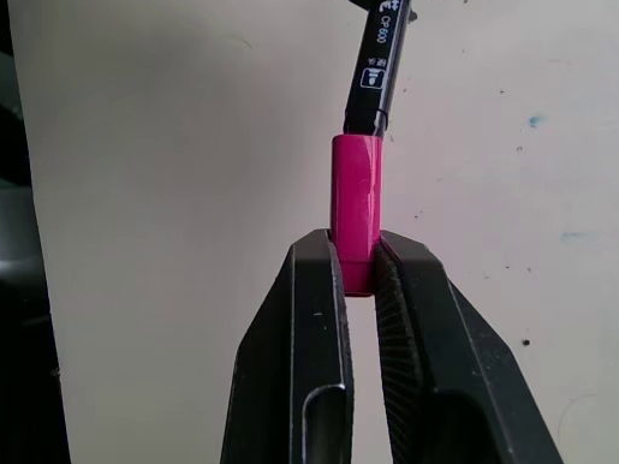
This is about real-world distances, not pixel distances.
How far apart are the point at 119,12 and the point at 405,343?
212mm

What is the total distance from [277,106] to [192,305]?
8.0 centimetres

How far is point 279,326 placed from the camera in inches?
2.68

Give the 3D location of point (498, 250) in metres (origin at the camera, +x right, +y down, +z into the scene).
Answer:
(0.058, 0.006, 0.149)

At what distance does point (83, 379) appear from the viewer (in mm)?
165

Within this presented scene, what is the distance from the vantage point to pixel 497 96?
0.531 ft

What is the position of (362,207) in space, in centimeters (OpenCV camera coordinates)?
(1.1, -0.5, 9.9)

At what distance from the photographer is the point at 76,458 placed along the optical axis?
0.513 ft

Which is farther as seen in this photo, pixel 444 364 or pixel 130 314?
pixel 130 314

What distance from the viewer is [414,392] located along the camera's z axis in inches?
2.52

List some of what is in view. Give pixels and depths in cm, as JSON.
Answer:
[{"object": "cap", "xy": [356, 208], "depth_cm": 9.9}]

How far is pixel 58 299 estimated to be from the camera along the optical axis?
176 mm

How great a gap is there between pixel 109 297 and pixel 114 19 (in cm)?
13.0

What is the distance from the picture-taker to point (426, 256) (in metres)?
0.08

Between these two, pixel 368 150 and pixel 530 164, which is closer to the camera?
pixel 368 150

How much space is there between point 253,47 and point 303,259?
0.14 m

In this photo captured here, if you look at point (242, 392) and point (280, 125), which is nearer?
point (242, 392)

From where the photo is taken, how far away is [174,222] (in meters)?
0.17
